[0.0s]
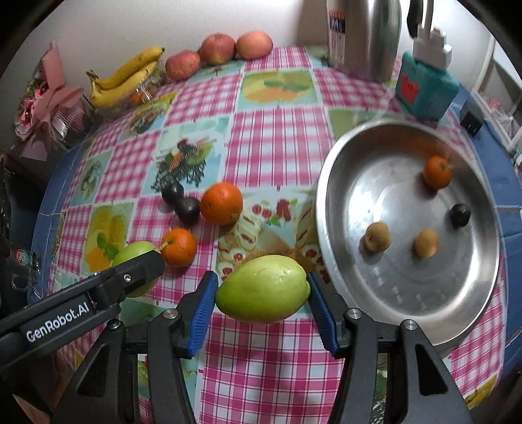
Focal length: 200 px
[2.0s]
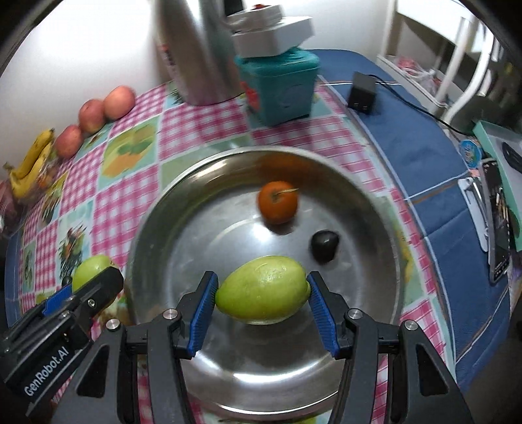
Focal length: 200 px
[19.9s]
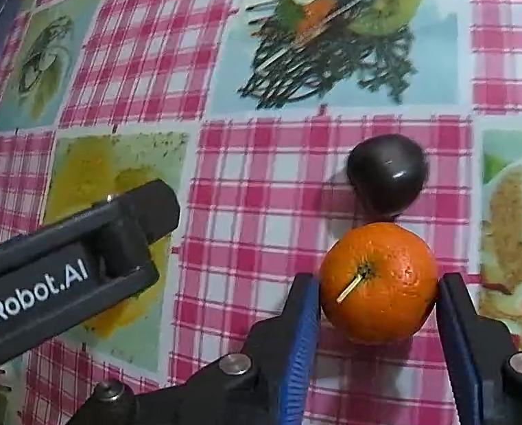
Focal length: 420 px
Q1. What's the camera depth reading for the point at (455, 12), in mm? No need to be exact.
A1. 150 mm

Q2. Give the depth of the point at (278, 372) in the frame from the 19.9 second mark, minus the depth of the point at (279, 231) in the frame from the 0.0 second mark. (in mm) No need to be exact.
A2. -99 mm

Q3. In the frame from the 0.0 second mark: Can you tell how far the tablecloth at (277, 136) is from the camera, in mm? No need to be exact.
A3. 216 mm

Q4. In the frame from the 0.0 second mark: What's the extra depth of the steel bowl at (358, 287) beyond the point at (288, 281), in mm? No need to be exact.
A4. 48 mm

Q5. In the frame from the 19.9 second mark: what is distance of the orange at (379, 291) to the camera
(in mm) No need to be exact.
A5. 109 mm

